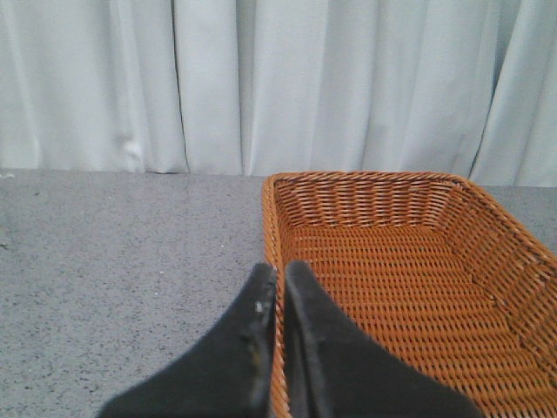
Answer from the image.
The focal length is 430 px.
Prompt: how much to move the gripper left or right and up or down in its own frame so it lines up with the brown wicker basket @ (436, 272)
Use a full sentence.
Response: It's 15.9 cm to the right and 15.2 cm down in the gripper's frame.

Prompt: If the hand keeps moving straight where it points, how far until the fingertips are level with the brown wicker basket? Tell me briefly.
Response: 27.1 cm along the approach axis.

